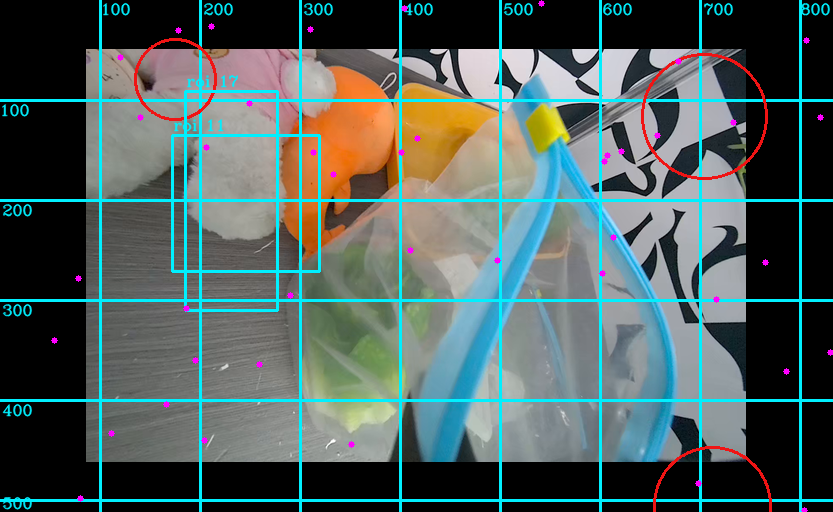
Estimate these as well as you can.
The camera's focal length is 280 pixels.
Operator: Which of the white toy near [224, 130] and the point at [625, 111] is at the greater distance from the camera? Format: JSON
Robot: {"estimate": "point at [625, 111]"}
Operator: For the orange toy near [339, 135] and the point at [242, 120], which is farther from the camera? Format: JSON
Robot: {"estimate": "orange toy near [339, 135]"}
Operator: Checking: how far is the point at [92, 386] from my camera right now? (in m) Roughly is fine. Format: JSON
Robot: {"estimate_m": 0.25}
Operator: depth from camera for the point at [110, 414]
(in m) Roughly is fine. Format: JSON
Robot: {"estimate_m": 0.25}
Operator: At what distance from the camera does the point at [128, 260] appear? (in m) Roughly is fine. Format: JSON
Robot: {"estimate_m": 0.27}
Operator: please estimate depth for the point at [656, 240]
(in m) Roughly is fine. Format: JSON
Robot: {"estimate_m": 0.60}
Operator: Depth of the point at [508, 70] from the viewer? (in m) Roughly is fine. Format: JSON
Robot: {"estimate_m": 0.54}
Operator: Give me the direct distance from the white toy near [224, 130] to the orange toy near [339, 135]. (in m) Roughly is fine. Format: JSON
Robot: {"estimate_m": 0.11}
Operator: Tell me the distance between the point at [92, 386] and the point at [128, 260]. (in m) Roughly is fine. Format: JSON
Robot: {"estimate_m": 0.10}
